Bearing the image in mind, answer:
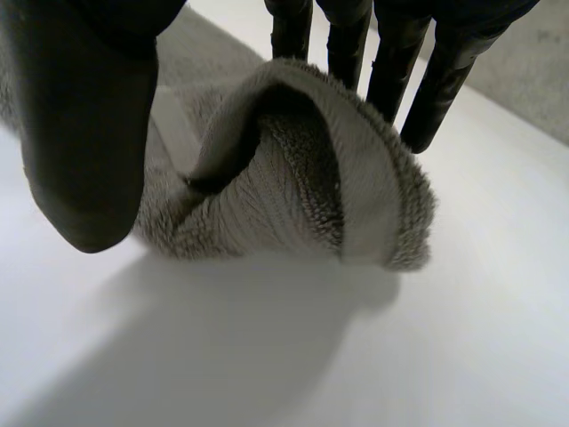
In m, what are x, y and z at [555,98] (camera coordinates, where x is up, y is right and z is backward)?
(0.172, 0.420, -0.532)

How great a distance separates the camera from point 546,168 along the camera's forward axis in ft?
1.40

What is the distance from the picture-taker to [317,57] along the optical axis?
0.42m

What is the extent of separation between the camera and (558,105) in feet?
1.75

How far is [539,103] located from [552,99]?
1.7 centimetres

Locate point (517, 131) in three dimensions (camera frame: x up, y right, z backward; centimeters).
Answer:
(11.5, 34.1, -50.1)

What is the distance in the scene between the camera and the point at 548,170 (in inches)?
16.77

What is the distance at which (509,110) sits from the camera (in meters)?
0.57

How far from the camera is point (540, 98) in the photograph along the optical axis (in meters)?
0.54

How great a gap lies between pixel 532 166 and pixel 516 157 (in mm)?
21

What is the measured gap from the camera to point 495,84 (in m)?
0.56

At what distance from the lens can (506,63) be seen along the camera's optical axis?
0.54 metres

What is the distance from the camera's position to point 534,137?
1.688ft

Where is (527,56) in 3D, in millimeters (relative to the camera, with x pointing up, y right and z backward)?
(233, 372, -524)
